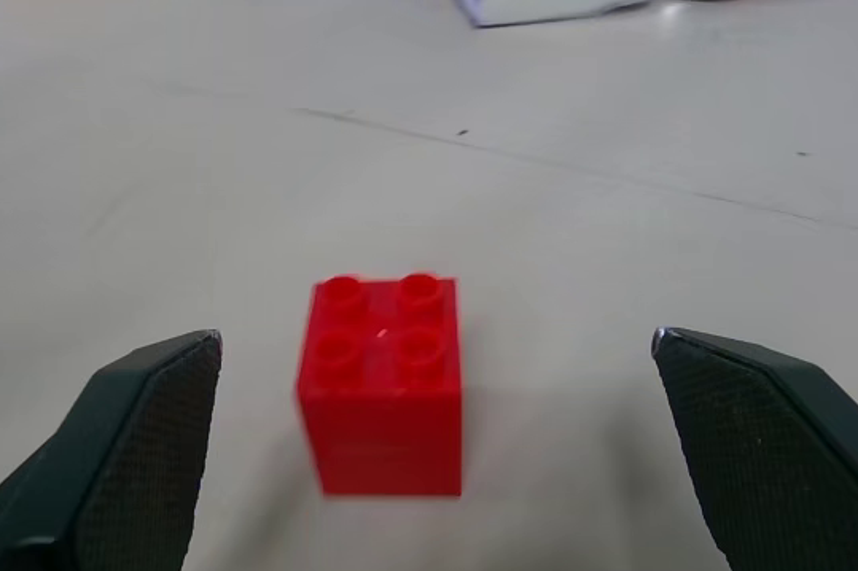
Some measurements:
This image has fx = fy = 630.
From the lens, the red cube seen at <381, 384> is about 4.3 in away.
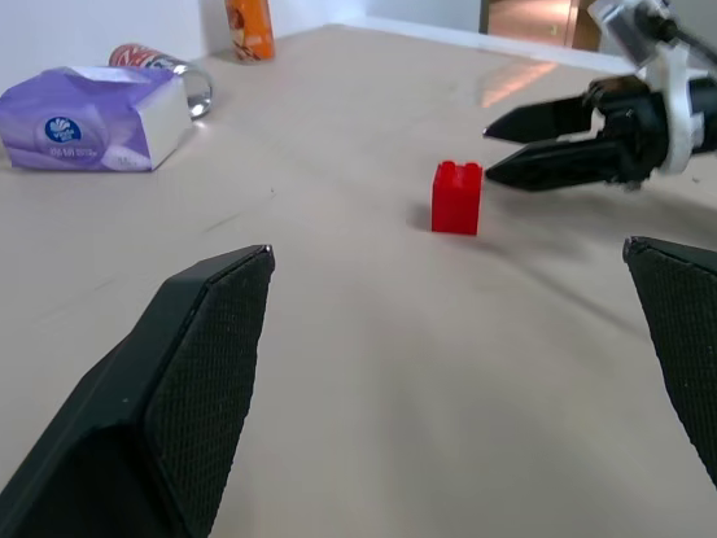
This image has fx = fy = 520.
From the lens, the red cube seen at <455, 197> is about 12.5 in away.
